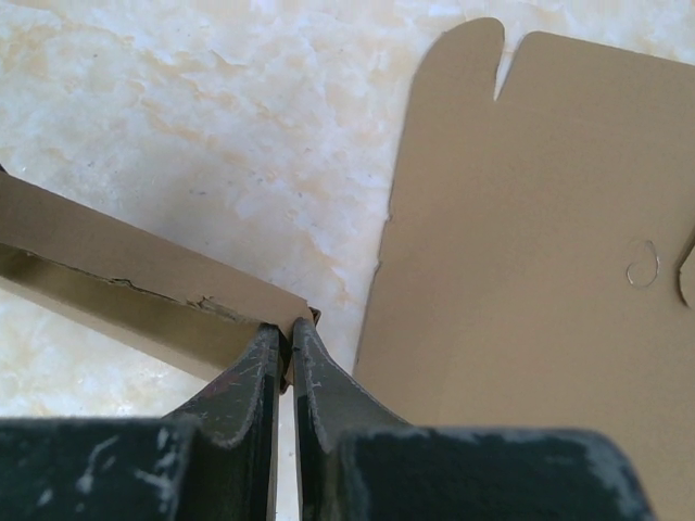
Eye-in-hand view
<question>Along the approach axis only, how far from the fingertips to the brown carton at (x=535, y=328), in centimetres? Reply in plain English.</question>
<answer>Ignoring sideways offset, the brown carton at (x=535, y=328) is ahead of the fingertips along the gripper's axis by 8.6 cm.</answer>
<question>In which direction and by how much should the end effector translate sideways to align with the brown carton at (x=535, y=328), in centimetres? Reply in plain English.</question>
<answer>With respect to the gripper tips, the lateral displacement of the brown carton at (x=535, y=328) is 16.0 cm to the right.</answer>
